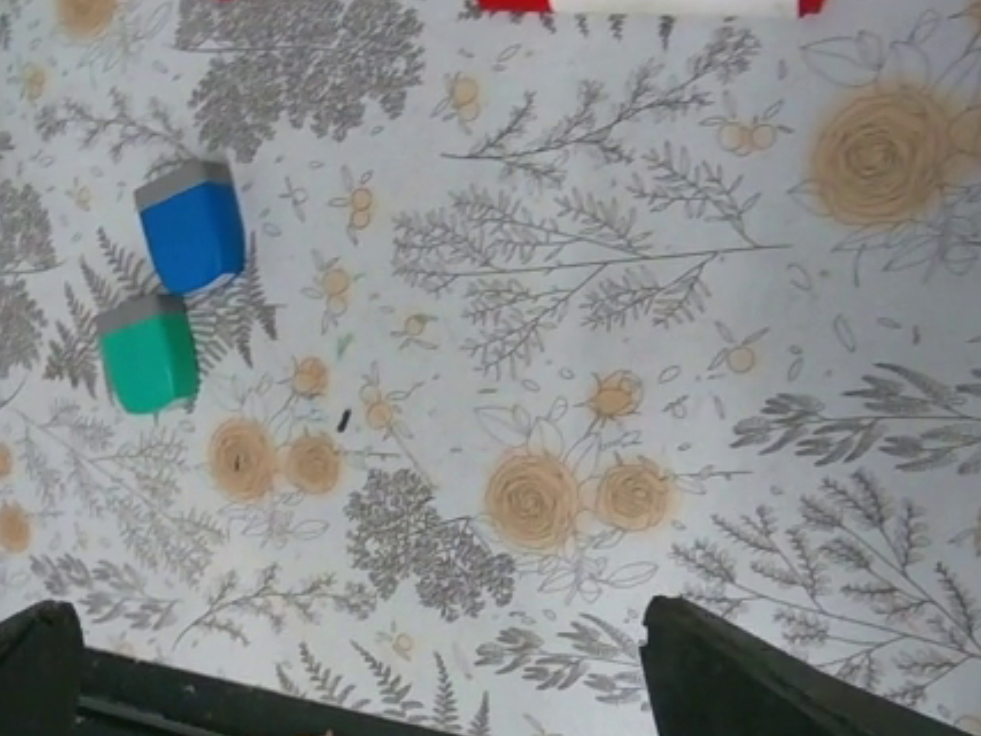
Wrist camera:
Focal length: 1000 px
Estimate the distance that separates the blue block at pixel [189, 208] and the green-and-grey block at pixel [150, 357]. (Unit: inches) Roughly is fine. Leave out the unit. 3
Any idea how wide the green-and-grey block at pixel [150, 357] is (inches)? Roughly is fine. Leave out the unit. 2
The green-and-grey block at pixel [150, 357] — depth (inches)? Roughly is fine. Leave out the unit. 18
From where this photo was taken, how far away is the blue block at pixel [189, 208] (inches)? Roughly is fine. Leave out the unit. 17
